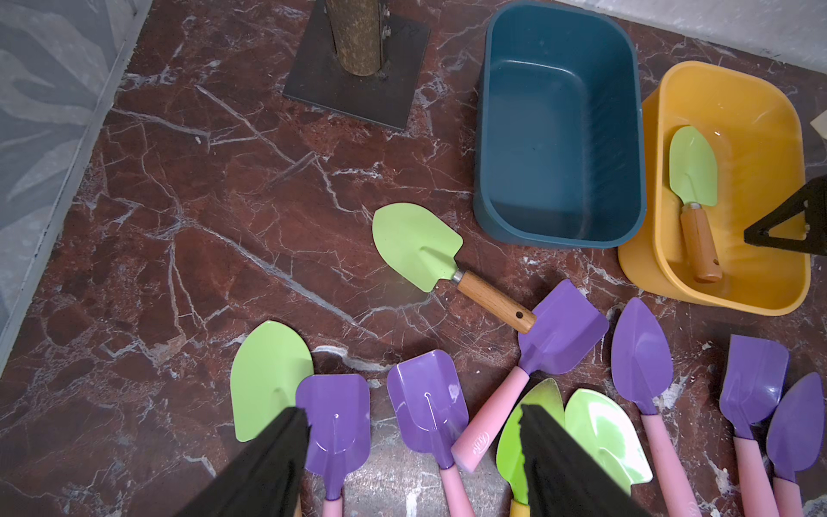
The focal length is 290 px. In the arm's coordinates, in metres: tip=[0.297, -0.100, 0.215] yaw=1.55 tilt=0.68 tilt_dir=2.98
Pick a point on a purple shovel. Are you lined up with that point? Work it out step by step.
Purple shovel: at (334, 397)
Where the gripper would land if it went straight down: (388, 353)
Offset right in the image ≈ -0.049 m
Offset up in the image ≈ -0.034 m
Image right, in the arm's axes = (cos(yaw), sin(yaw)) = (cos(1.55), sin(1.55)) = (0.021, 1.000)
Image up, in the arm's axes = (-sin(yaw), cos(yaw)) = (-1.000, 0.021)
Move = offset right · image right + offset up · image up = -0.049 · (0.021, 1.000) + (-0.034) · (-1.000, 0.021) = (0.033, -0.050) m
New position = tip + move = (0.297, -0.100) + (0.033, -0.050) = (0.330, -0.150) m
Length of the move = √(0.033² + (-0.050)²) = 0.060 m
Lined up (within 0.02 m)? 0.060 ≥ 0.02, so no
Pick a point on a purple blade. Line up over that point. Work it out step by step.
Purple blade: at (642, 358)
Where the gripper would land if it went straight down: (388, 353)
Offset right in the image ≈ 0.276 m
Offset up in the image ≈ -0.007 m
Image right, in the arm's axes = (cos(yaw), sin(yaw)) = (cos(1.55), sin(1.55)) = (0.021, 1.000)
Image up, in the arm's axes = (-sin(yaw), cos(yaw)) = (-1.000, 0.021)
Move = offset right · image right + offset up · image up = 0.276 · (0.021, 1.000) + (-0.007) · (-1.000, 0.021) = (0.013, 0.276) m
New position = tip + move = (0.297, -0.100) + (0.013, 0.276) = (0.310, 0.176) m
Length of the move = √(0.013² + 0.276²) = 0.276 m
Lined up before moving (within 0.02 m)? 0.276 ≥ 0.02, so no
